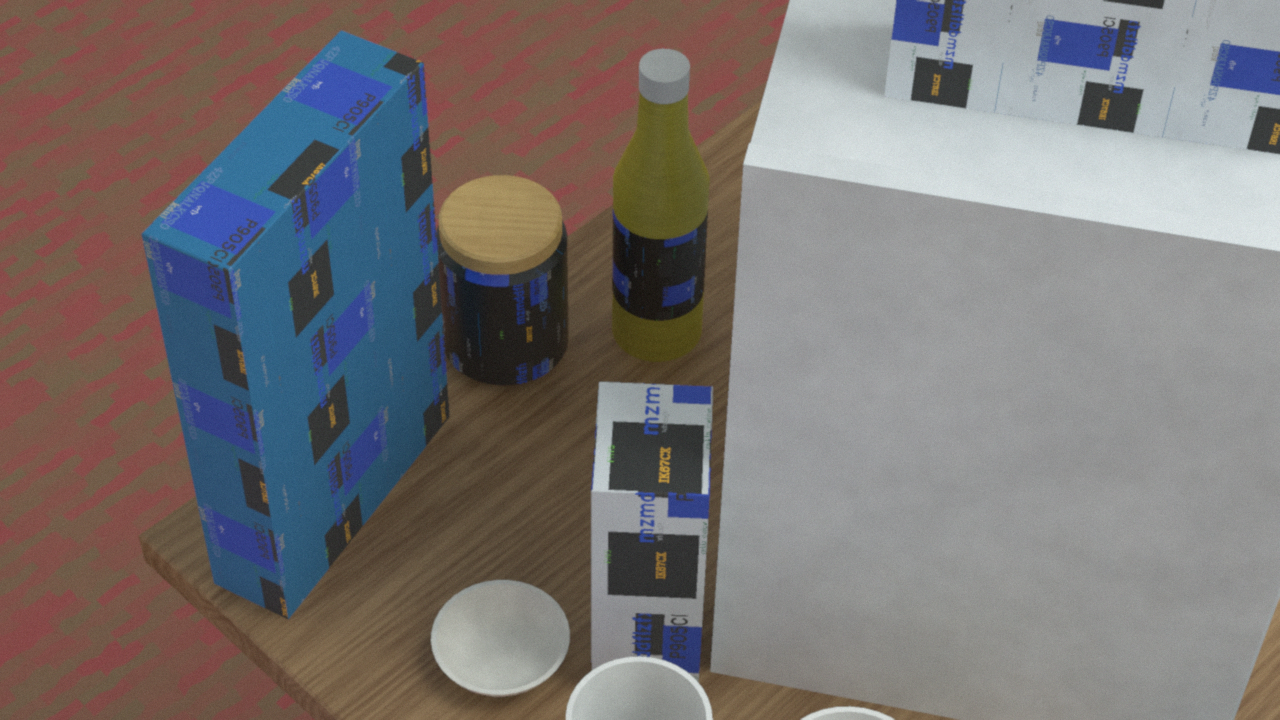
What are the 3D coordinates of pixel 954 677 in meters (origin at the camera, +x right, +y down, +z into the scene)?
(0.178, 0.180, 1.321)

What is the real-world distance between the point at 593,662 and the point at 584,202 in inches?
64.55

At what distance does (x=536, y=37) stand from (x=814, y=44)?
2054mm

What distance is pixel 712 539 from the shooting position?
1.435 meters

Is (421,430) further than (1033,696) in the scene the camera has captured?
Yes

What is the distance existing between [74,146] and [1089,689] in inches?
78.79

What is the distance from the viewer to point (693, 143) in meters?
1.425

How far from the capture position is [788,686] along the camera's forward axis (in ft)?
4.474

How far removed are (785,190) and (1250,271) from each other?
0.694 feet

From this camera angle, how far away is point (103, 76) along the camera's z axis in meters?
3.077

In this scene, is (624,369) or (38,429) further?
(38,429)

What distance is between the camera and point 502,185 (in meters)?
1.468

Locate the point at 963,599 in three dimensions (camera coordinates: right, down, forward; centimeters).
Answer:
(17.6, 13.0, 126.6)

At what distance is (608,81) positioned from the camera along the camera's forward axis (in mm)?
3084

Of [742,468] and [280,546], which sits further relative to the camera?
[280,546]

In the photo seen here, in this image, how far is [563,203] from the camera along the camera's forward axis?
293.1 cm

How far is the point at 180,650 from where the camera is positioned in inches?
97.47
